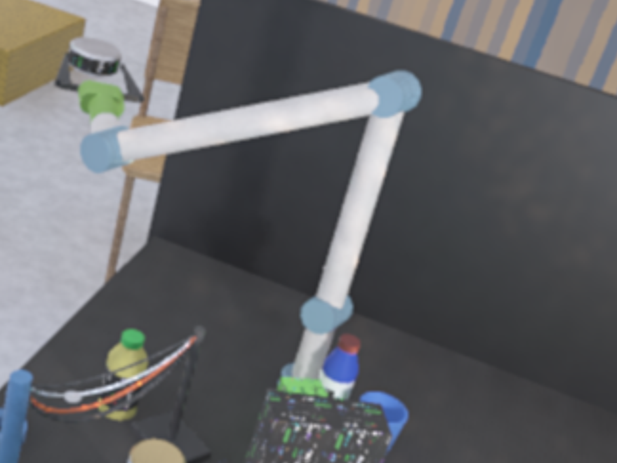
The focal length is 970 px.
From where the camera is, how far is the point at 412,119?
1617mm

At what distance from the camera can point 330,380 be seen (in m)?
1.42

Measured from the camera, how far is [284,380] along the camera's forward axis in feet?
4.60

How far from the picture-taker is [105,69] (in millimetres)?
1536

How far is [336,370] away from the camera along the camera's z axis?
1.42 metres
